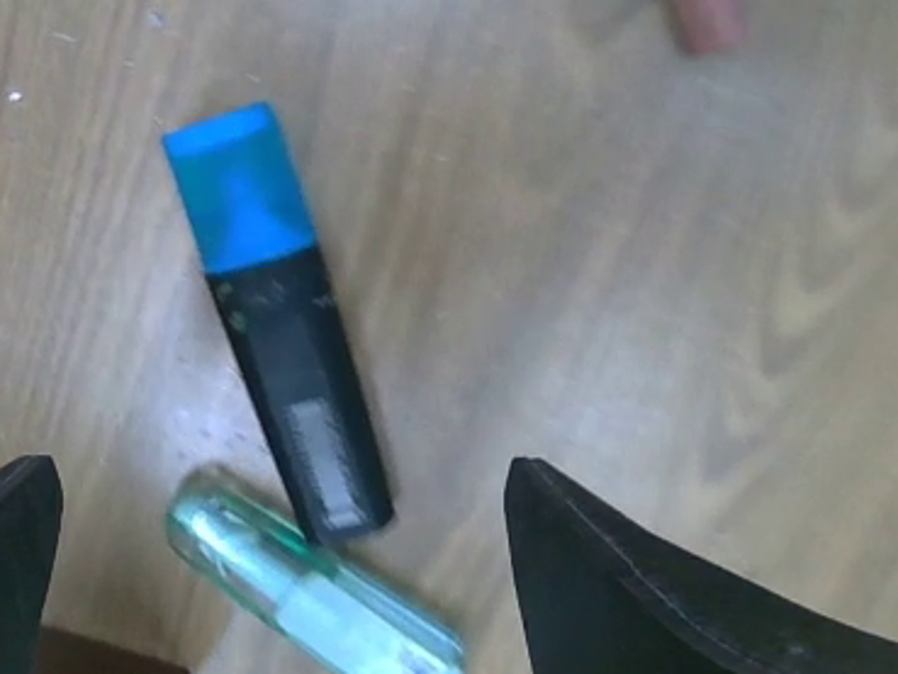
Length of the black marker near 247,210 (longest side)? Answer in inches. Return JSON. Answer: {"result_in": 4.1}
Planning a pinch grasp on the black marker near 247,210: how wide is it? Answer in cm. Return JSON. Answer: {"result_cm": 2.5}
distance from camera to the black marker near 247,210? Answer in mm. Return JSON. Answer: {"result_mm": 208}
